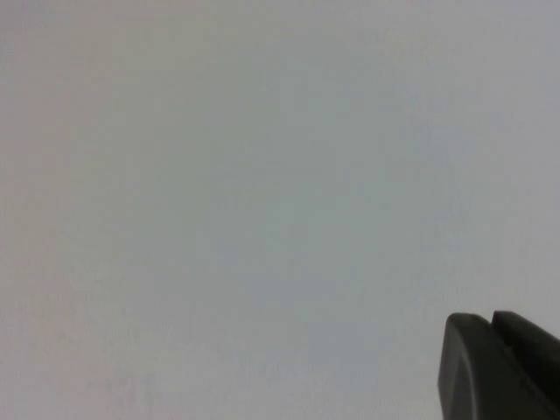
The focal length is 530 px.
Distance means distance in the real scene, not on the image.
| d(pixel (402, 331), pixel (129, 324)) | 6.3 inches. |
| pixel (136, 261) depth (from camera) | 12.8 inches. |
| 3D distance between pixel (212, 190) and pixel (487, 143) | 6.7 inches. |
| pixel (320, 374) z-depth | 11.9 inches. |
| camera-to-pixel (129, 324) distance | 12.5 inches. |
